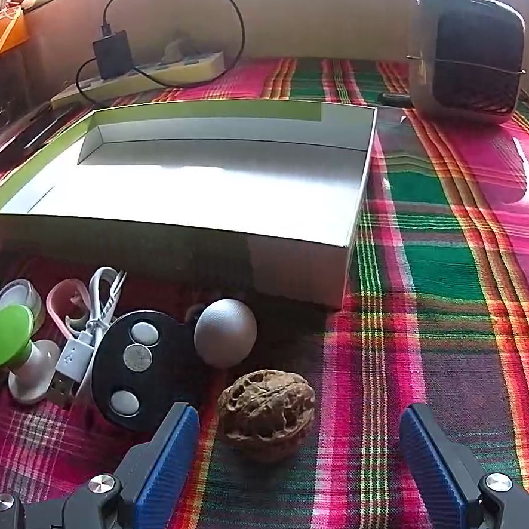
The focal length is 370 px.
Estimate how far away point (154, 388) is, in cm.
11.9
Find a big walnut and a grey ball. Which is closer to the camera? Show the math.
Big walnut: at (266, 415), depth ≈ 10.2 cm
Grey ball: at (225, 332), depth ≈ 12.7 cm
Compare the depths: 10.2 < 12.7
Closer: big walnut
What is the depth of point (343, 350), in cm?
14.4
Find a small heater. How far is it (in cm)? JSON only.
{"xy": [469, 54], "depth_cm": 23.3}
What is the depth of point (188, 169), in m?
0.232
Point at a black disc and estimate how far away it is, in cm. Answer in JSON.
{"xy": [138, 370], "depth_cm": 11.8}
